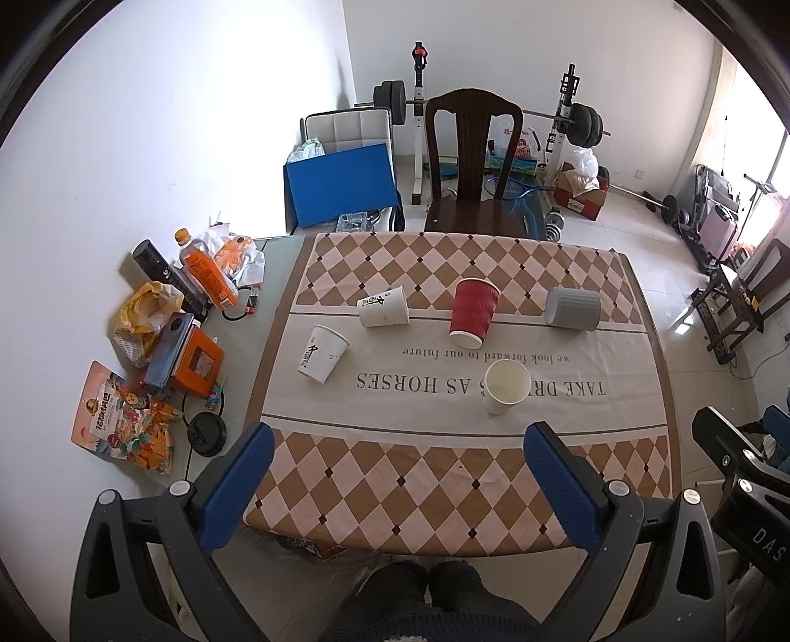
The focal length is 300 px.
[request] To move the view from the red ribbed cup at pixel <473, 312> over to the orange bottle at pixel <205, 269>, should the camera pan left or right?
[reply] left
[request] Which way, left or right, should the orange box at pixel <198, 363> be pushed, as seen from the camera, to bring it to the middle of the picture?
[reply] right
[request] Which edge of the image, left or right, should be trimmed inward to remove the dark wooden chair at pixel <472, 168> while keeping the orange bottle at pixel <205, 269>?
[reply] right
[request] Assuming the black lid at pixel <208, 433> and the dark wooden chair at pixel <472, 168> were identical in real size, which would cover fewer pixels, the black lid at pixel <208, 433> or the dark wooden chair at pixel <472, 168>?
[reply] the dark wooden chair
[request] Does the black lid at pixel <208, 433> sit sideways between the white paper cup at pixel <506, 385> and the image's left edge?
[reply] yes
